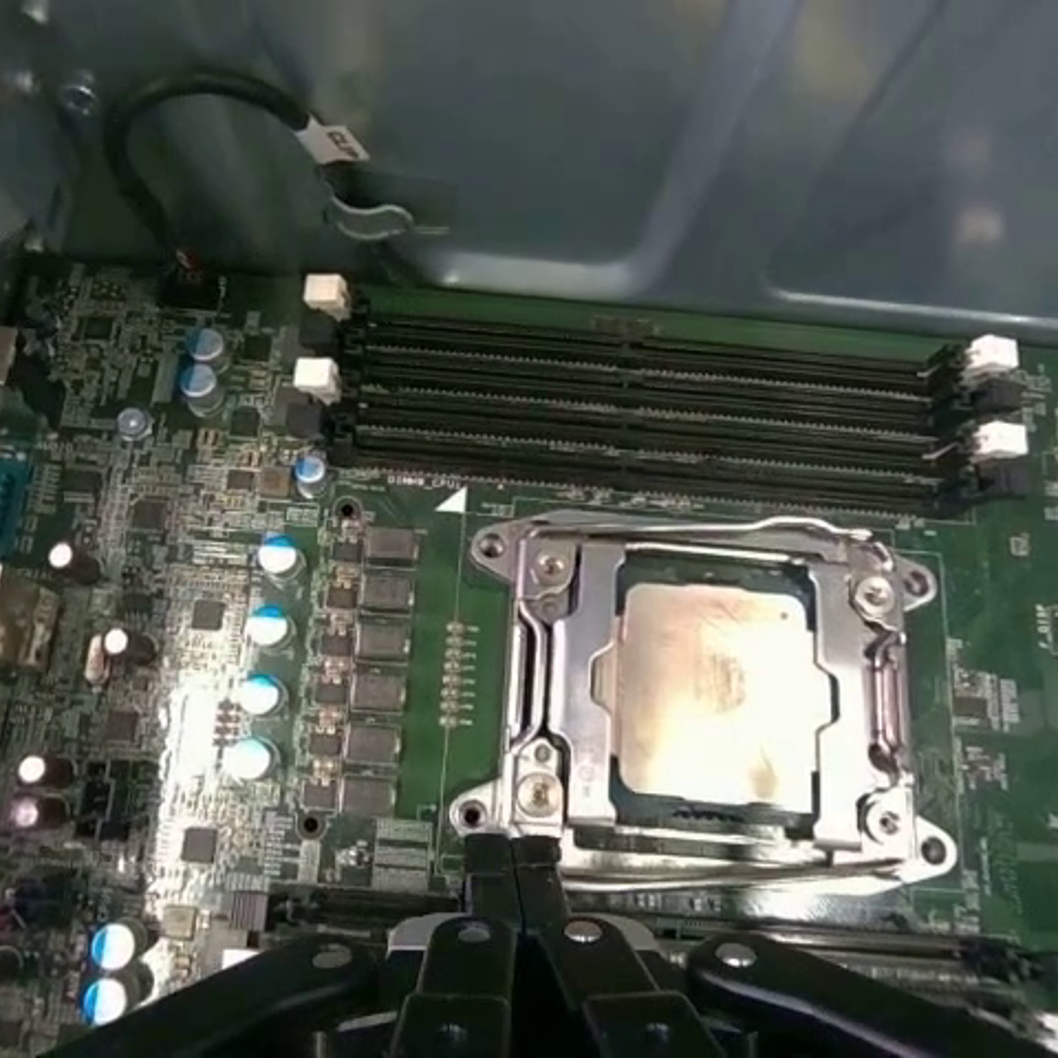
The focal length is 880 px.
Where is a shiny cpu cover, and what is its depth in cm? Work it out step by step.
Pixel: (560, 662)
Opposite edges: (703, 523), (703, 887)
Size in the image = 887 - 523 = 364 px
True size ≈ 7.5 cm
Distance from the camera = focal length · true size / size in the image = 880 · 7.5 / 364 = 18.1 cm
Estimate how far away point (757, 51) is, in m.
0.140
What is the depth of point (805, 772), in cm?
17.3
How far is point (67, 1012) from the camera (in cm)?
16.3
